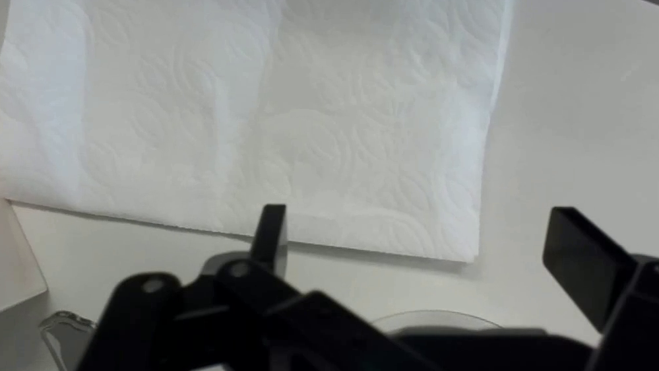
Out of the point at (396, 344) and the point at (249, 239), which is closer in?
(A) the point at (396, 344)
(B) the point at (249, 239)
(A) the point at (396, 344)
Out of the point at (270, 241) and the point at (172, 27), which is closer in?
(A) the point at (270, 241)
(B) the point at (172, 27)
(A) the point at (270, 241)
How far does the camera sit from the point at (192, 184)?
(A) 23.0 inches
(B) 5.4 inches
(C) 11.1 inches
(C) 11.1 inches
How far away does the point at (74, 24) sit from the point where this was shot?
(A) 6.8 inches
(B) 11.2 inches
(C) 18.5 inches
(B) 11.2 inches
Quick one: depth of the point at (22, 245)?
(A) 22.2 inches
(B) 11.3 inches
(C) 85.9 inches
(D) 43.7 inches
(B) 11.3 inches
